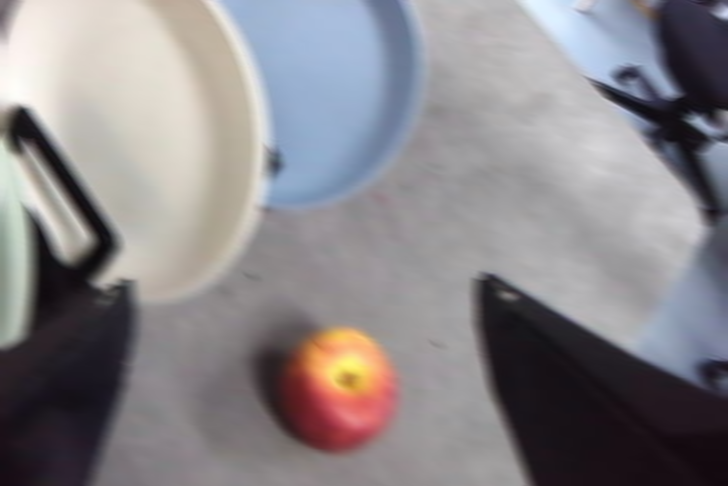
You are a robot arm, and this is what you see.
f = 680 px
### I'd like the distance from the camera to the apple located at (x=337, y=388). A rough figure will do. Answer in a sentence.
The camera depth at the apple located at (x=337, y=388) is 42 cm.

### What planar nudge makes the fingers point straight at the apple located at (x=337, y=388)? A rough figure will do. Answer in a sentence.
To face the apple located at (x=337, y=388) head-on, the hand should translate 2 cm to the right and 21 cm down.

